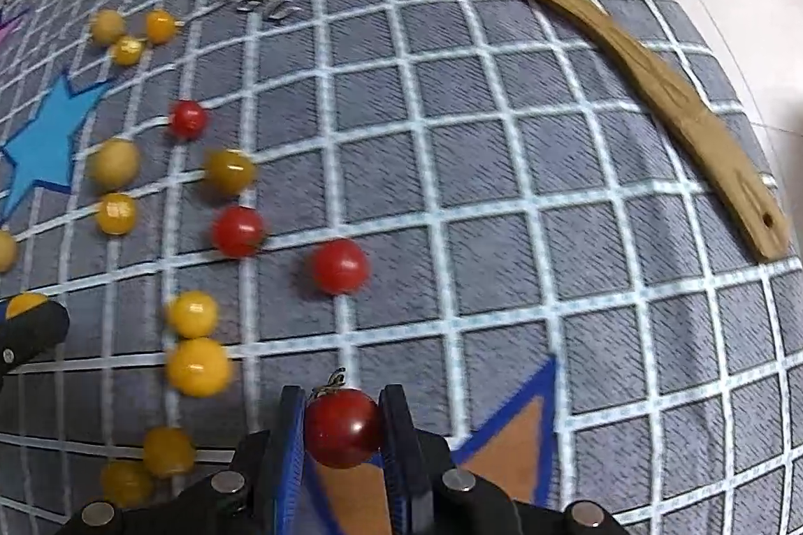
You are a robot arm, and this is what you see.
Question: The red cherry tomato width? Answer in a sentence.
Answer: A grasp on the red cherry tomato requires a jaw opening of about 2.2 cm.

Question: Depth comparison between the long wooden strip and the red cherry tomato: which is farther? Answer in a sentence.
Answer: Between the long wooden strip and the red cherry tomato, the greater distance from the camera belongs to the long wooden strip.

